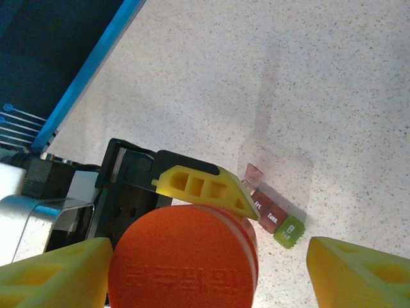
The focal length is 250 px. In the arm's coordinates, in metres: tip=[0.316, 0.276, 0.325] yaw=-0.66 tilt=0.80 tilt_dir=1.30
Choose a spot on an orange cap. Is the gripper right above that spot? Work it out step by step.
Orange cap: at (186, 263)
Where the gripper would land: (209, 249)
Offset right in the picture: about -0.002 m
Offset up in the picture: about -0.003 m
Picture right, in the arm's axes = (cos(yaw), sin(yaw)) = (cos(-0.66), sin(-0.66)) = (0.790, -0.613)
Picture up, in the arm's axes = (-sin(yaw), cos(yaw)) = (0.613, 0.790)
Move = offset right * picture right + offset up * picture up = -0.002 * (0.790, -0.613) + (-0.003) * (0.613, 0.790) = (-0.003, -0.001) m
New position = tip + move = (0.316, 0.276) + (-0.003, -0.001) = (0.313, 0.275) m
Length of the move = sqrt((-0.003)^2 + (-0.001)^2) = 0.003 m
Lined up (within 0.02 m)? 0.003 < 0.02, so yes
